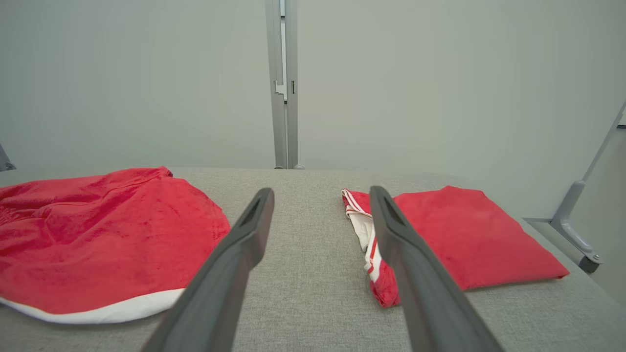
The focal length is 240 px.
### How far from the camera would you say the point at (x=110, y=201) is?
28.7 cm

### Give me the range from the camera to the point at (x=407, y=132).
73.8 cm

### Tell which is farther away: the point at (x=432, y=29) or the point at (x=90, y=270).
the point at (x=432, y=29)

